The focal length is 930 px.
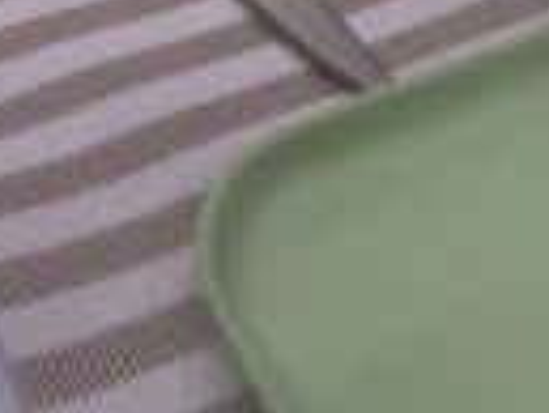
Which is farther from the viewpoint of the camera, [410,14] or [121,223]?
[410,14]

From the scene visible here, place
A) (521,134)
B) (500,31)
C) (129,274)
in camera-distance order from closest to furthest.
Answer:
(129,274) < (521,134) < (500,31)

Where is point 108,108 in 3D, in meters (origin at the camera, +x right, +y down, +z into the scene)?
(-0.039, -0.023, 0.214)

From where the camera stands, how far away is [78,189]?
0.653ft

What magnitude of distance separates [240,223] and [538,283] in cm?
6.2

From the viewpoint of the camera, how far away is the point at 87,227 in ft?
0.633

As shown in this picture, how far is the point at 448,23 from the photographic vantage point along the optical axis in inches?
9.35

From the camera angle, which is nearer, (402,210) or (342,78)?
(402,210)

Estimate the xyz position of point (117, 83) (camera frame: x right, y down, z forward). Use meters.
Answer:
(-0.037, -0.029, 0.219)

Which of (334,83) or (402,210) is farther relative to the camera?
(334,83)

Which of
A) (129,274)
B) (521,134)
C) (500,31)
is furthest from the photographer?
(500,31)

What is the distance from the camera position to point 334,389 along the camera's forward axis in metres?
0.172

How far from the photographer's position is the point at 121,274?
0.613 ft

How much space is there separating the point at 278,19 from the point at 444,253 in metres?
0.079

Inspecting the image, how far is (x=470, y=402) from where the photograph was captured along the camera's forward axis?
173 mm

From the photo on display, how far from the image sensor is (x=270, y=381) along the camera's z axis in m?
0.164

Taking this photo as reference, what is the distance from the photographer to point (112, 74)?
0.722ft

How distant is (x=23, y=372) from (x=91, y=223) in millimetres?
36

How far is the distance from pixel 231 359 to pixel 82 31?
0.097 meters

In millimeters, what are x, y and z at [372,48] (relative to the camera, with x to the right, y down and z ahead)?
(24, -39, 231)

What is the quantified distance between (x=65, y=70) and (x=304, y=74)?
0.057 metres

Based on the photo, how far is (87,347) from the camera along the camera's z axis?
17.6 centimetres
